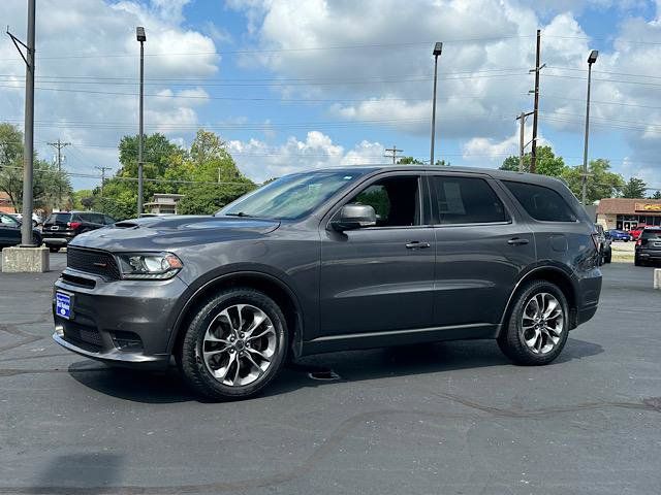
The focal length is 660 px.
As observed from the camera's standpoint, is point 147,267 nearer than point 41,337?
Yes

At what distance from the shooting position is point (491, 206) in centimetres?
615

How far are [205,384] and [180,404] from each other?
0.27m

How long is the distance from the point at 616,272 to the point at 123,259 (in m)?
20.2

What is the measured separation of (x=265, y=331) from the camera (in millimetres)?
4871

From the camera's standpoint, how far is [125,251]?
14.9ft

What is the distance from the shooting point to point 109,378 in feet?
17.5

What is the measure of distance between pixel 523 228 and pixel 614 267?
20925 mm

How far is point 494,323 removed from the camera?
19.7 ft

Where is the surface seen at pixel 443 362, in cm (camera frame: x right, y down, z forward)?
(109, 111, 641)

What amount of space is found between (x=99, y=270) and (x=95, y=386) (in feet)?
3.35

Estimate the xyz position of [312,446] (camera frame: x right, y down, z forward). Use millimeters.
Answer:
(-108, 1191, 3971)

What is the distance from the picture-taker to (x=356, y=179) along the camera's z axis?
5465mm

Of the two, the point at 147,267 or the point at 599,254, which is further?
the point at 599,254

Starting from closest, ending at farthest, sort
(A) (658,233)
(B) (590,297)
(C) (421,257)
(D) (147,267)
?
1. (D) (147,267)
2. (C) (421,257)
3. (B) (590,297)
4. (A) (658,233)

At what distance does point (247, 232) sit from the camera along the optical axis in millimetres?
4867

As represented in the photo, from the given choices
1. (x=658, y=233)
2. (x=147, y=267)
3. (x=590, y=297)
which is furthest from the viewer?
(x=658, y=233)

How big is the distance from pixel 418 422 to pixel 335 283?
1248 mm

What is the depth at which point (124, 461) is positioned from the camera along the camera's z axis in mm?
3621

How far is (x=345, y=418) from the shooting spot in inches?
178

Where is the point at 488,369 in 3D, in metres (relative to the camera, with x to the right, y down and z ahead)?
(1.47, 1.14, 6.17)

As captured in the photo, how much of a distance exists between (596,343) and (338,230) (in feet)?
13.5

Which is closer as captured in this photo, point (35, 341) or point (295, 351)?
point (295, 351)
